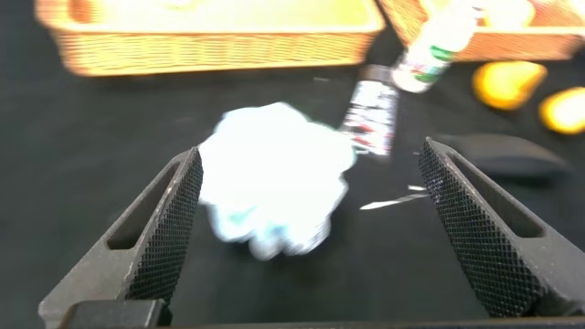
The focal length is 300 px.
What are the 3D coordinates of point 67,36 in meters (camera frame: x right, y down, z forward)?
(-0.226, -0.131, 0.300)

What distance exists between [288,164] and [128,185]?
0.546ft

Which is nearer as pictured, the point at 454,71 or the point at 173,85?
the point at 173,85

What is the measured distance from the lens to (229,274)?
0.28 metres

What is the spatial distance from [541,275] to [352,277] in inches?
10.23

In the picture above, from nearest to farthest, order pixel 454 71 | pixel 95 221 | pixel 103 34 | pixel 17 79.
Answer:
pixel 95 221 → pixel 103 34 → pixel 17 79 → pixel 454 71

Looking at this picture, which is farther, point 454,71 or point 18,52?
point 454,71

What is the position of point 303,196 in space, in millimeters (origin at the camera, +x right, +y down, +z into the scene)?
(16, 31, 276)

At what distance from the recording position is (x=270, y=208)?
275 mm

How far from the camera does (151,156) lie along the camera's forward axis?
0.32 meters

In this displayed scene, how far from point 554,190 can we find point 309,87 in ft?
1.30

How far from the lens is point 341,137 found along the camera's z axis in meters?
0.28

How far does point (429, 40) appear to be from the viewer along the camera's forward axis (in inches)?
15.51

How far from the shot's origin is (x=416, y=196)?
374 mm

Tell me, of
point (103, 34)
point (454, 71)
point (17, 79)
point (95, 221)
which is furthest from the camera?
point (454, 71)

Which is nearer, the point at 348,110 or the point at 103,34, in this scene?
the point at 103,34

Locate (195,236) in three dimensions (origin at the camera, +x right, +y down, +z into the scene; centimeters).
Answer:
(-9.1, 7.2, 29.1)

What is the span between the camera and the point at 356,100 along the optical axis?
0.39 m

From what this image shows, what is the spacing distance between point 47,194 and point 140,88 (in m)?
0.15

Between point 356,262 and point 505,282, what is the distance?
0.830 feet

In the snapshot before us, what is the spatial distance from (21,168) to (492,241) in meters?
0.38

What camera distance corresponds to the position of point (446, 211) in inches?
4.05

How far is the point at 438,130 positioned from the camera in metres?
0.44
